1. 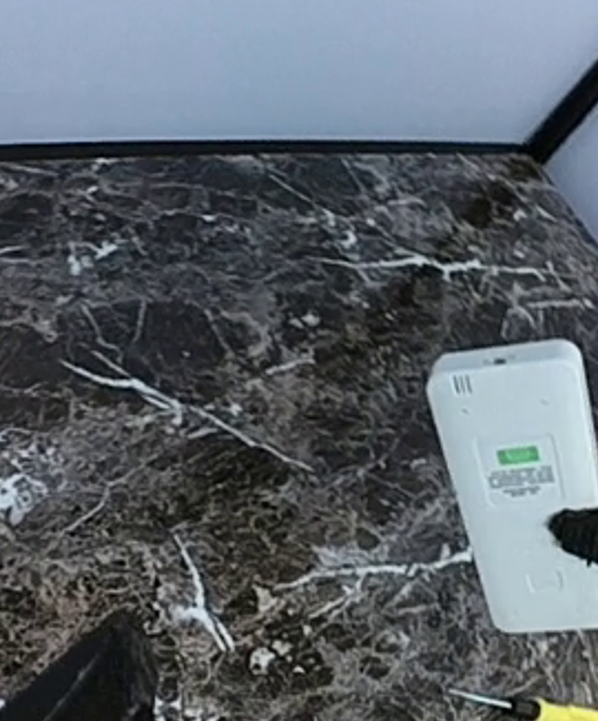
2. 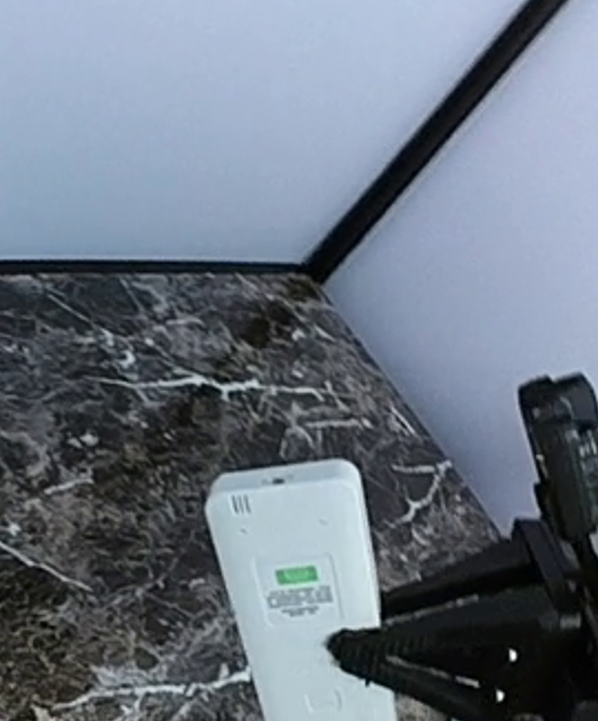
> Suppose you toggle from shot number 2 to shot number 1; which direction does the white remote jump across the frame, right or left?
right
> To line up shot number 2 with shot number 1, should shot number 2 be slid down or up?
up
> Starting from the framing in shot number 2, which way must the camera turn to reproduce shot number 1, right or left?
left
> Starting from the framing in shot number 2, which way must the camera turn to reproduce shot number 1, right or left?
left
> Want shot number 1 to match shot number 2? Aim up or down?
up
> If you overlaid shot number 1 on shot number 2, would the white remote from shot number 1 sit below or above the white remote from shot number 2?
above
